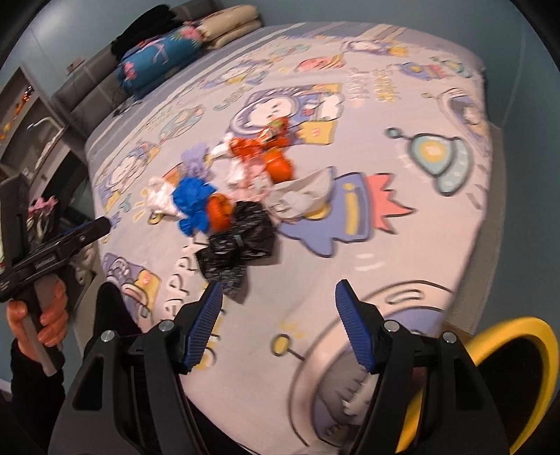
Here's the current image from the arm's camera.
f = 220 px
Please report the distance between the lens and the point at 421,163. I need it in cm.
27.5
The point at 412,247 is it farther from camera than the point at 171,292?
No.
Is the point at 321,371 located more distant from the camera compared to the point at 139,294?
No.
Report the depth value at the point at 391,197. I need it in cm.
26.6
Find the depth of the point at 379,58. I need it in cm.
47.3
Give me the direct distance from the point at 321,371 to the point at 421,163. I need it in cm.
32.2
